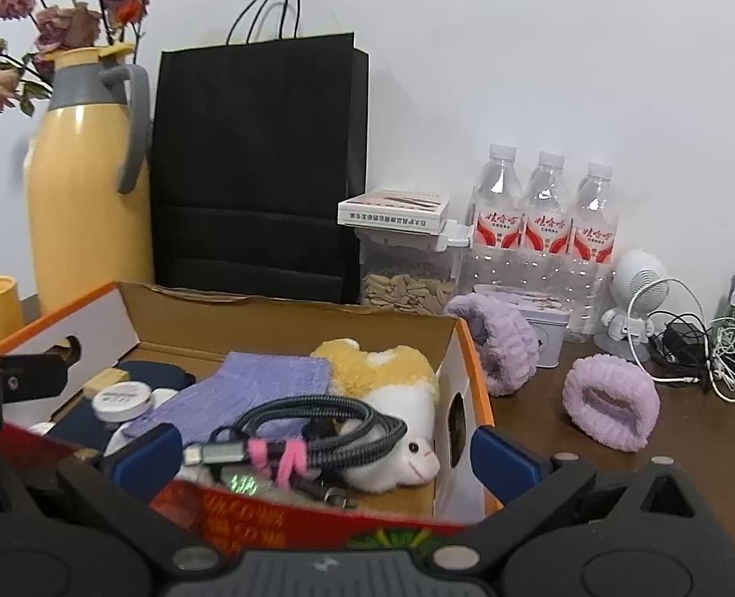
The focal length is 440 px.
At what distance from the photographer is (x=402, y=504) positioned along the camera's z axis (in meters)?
0.241

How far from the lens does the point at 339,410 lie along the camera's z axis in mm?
251

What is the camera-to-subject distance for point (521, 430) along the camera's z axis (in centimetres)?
33.4

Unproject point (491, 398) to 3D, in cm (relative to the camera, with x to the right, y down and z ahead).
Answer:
(11.2, 8.8, 38.0)

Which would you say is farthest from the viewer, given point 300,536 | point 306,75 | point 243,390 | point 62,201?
point 306,75

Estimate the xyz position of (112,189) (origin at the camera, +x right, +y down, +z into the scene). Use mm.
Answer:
(-239, -107, 362)

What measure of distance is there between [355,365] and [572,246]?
1.090 feet

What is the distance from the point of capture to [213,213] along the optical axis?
19.17 inches

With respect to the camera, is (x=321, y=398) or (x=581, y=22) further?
(x=581, y=22)

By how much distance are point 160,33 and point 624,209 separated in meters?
0.701

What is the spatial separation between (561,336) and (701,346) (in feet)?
0.758

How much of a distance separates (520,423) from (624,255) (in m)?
0.302

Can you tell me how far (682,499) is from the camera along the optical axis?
0.067 m

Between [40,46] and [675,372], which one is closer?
[40,46]

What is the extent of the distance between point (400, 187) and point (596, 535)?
530mm

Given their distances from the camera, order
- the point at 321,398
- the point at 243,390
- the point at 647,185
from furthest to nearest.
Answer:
the point at 647,185, the point at 243,390, the point at 321,398

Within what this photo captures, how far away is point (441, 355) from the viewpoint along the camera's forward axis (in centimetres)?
37.3

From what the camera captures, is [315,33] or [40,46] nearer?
[40,46]

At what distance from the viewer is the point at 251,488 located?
0.172 meters

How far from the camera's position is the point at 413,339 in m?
0.370

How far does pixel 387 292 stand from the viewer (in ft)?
1.511

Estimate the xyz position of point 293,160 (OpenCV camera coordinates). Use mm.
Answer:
(-76, -147, 451)

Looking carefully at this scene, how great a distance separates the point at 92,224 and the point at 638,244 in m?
0.644
